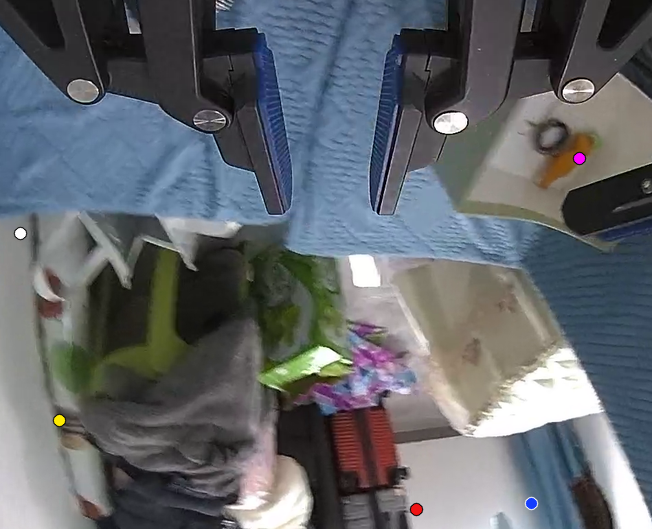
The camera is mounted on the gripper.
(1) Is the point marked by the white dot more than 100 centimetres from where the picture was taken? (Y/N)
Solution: N
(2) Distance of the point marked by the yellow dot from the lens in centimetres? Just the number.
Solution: 67.5
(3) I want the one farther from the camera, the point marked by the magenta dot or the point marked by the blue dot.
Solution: point marked by the blue dot
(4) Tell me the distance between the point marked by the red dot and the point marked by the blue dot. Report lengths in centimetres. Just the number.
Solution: 73.0
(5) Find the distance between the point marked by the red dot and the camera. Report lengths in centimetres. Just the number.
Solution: 193.1
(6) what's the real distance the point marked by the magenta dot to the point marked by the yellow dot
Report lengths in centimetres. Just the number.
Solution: 98.0
